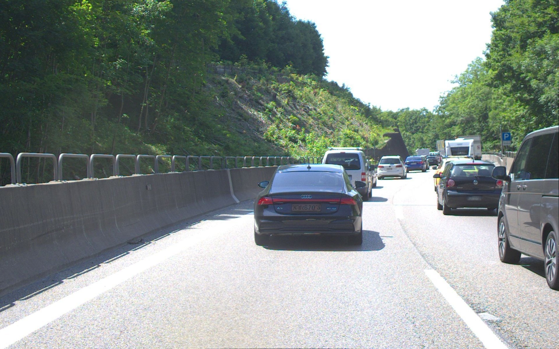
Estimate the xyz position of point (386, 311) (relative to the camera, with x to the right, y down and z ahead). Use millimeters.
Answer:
(1078, 1379, 9849)

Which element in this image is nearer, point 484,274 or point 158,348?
point 158,348

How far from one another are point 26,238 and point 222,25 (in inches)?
2684

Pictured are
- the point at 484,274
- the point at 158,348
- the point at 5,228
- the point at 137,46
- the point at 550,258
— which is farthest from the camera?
the point at 137,46

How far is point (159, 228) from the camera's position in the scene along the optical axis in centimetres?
1936

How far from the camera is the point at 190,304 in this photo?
33.5 feet

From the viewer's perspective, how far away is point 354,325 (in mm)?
8952

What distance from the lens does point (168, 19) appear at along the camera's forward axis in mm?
78983

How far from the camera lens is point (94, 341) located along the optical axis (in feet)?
26.6

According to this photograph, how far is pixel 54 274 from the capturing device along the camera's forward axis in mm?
12404

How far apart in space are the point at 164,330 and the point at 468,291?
13.3 feet

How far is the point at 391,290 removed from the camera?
1135 cm

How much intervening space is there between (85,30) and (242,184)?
56.8 ft

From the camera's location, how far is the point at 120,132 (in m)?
67.7

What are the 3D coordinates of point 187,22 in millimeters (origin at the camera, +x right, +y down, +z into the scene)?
(-6956, -11352, 76878)

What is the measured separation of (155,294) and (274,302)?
1.45 meters

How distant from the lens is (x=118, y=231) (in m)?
16.7

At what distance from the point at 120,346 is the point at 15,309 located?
7.07 ft

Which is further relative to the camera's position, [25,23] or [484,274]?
[25,23]

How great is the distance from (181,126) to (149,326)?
2700 inches

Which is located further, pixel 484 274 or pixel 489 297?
pixel 484 274

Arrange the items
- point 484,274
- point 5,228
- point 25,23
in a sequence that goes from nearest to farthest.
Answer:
point 5,228
point 484,274
point 25,23

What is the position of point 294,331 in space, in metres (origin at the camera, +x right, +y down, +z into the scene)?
(0.15, 1.39, 8.71)
